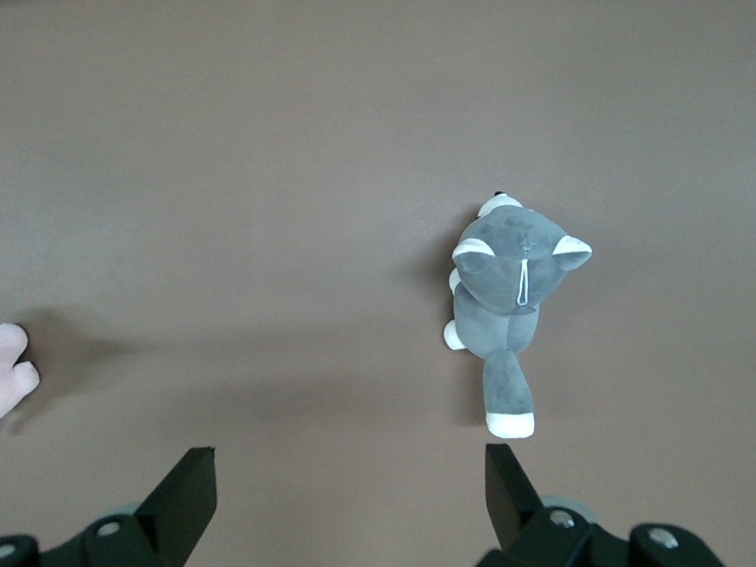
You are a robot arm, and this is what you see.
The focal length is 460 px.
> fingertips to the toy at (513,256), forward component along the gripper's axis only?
approx. 29.9 cm
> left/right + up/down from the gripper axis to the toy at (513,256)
right: 14.6 cm; up: 5.4 cm
